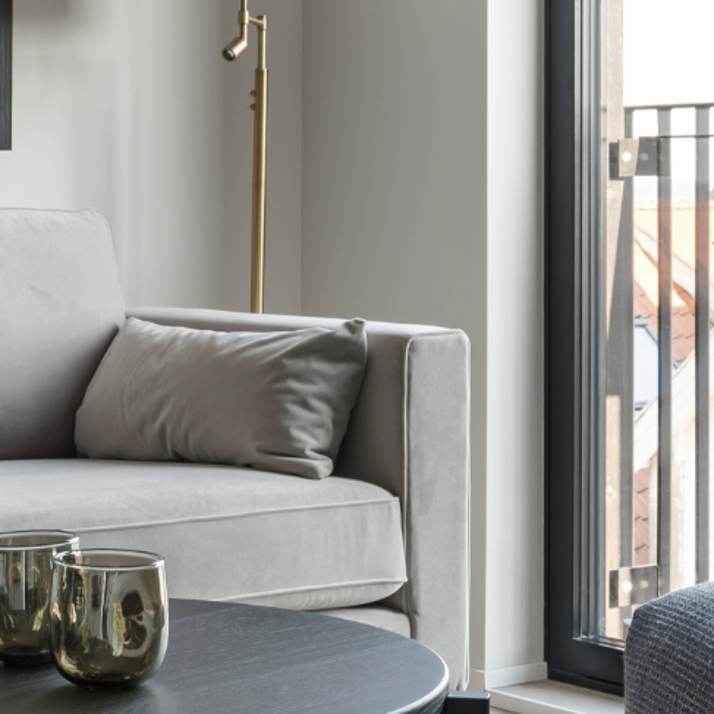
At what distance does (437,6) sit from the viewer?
12.2 feet

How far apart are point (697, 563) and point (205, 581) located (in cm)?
116

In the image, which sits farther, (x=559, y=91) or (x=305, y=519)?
(x=559, y=91)

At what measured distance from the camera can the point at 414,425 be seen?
304 cm

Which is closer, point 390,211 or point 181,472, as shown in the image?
point 181,472

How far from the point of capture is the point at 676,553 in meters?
3.54

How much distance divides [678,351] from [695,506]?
0.98ft

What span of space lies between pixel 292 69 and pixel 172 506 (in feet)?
5.29

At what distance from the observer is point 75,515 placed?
2666 millimetres

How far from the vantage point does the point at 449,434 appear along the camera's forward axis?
3.08 m

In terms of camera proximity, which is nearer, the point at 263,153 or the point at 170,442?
the point at 170,442

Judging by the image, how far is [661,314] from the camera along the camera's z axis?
3.55 m

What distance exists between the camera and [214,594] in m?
2.76

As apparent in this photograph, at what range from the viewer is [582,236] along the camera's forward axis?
365cm

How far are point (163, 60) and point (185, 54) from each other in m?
0.06

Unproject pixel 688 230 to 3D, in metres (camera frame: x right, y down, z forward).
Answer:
(0.64, -0.24, 3.48)

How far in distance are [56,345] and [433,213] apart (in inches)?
34.0

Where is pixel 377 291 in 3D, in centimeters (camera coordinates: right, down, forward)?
(4, -14, 389)

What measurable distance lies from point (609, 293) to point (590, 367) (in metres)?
0.15

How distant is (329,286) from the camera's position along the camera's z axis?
4039 millimetres

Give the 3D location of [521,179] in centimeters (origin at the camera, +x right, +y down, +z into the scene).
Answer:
(33, -36, 366)
